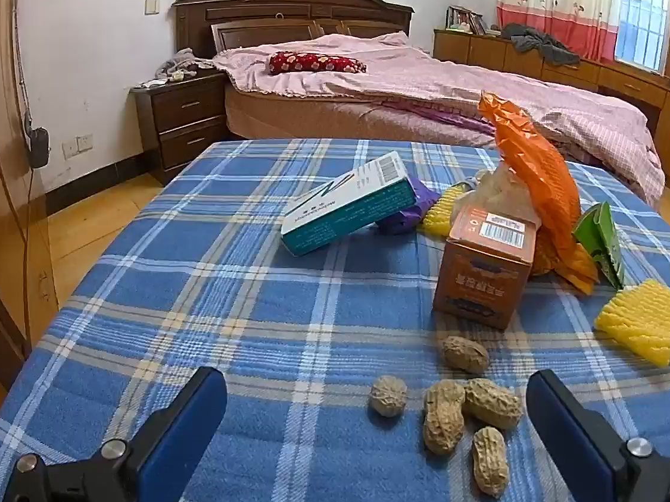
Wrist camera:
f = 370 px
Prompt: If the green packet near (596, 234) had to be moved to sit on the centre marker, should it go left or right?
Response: Left

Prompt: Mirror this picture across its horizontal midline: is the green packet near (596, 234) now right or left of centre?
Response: Right

